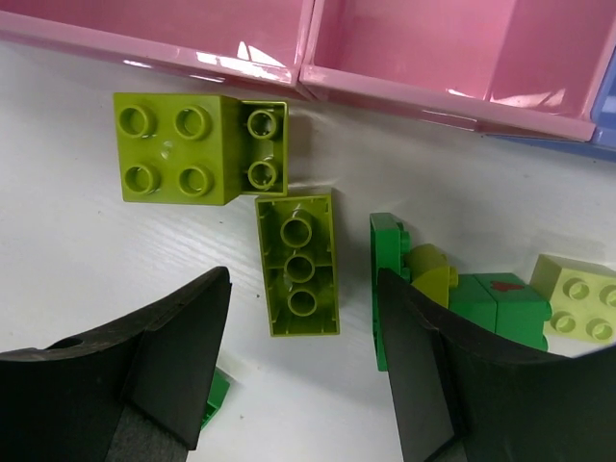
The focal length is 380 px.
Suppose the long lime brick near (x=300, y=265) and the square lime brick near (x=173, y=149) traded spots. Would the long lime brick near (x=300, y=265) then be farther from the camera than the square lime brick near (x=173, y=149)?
no
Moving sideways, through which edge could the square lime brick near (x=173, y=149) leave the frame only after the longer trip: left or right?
right
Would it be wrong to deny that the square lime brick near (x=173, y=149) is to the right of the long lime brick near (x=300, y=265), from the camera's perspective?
no
